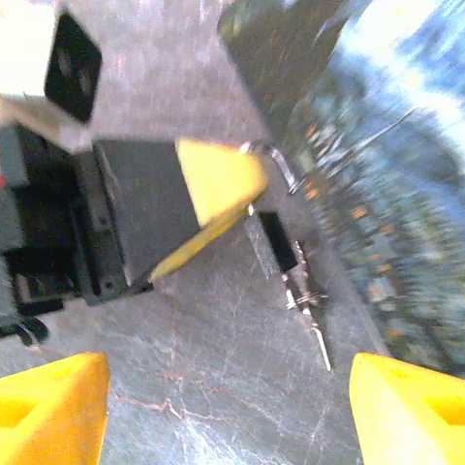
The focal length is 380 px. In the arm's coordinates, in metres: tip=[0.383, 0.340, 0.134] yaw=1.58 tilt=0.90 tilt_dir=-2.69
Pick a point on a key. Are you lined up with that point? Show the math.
Key: at (322, 347)
Going straight down, the gripper lands at: (336, 365)
Gap right in the picture ≈ -0.007 m
Gap up in the picture ≈ 0.008 m
Picture right, in the arm's axes = (cos(yaw), sin(yaw)) = (cos(1.58), sin(1.58)) = (-0.009, 1.000)
Picture up, in the arm's axes = (-sin(yaw), cos(yaw)) = (-1.000, -0.009)
Move = gap right · picture right + gap up · picture up = -0.007 · (-0.009, 1.000) + 0.008 · (-1.000, -0.009) = (-0.008, -0.007) m
Goal = tip + move = (0.383, 0.340) + (-0.008, -0.007) = (0.375, 0.333) m
Distance to move = √((-0.008)² + (-0.007)²) = 0.011 m
Lined up (within 0.02 m)? 0.011 < 0.02, so yes
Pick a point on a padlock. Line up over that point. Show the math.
Padlock: at (274, 240)
Going straight down, the gripper lands at: (336, 365)
Gap right in the picture ≈ -0.012 m
Gap up in the picture ≈ 0.052 m
Picture right, in the arm's axes = (cos(yaw), sin(yaw)) = (cos(1.58), sin(1.58)) = (-0.009, 1.000)
Picture up, in the arm's axes = (-sin(yaw), cos(yaw)) = (-1.000, -0.009)
Move = gap right · picture right + gap up · picture up = -0.012 · (-0.009, 1.000) + 0.052 · (-1.000, -0.009) = (-0.052, -0.012) m
Goal = tip + move = (0.383, 0.340) + (-0.052, -0.012) = (0.331, 0.328) m
Distance to move = √((-0.052)² + (-0.012)²) = 0.053 m
Lined up to begin with (within 0.02 m)? 0.053 ≥ 0.02, so no
